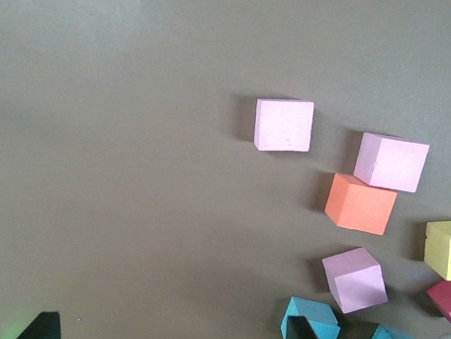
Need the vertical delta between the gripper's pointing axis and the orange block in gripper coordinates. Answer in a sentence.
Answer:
In the eye-in-hand camera, the up/down gap between the gripper's aim and the orange block is 1.3 centimeters up.
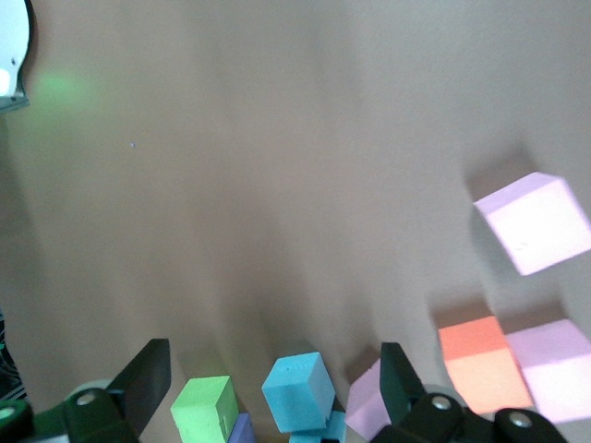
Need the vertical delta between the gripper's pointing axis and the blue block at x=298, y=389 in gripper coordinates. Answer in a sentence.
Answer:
In the eye-in-hand camera, the up/down gap between the gripper's aim and the blue block at x=298, y=389 is 14.0 centimeters down.
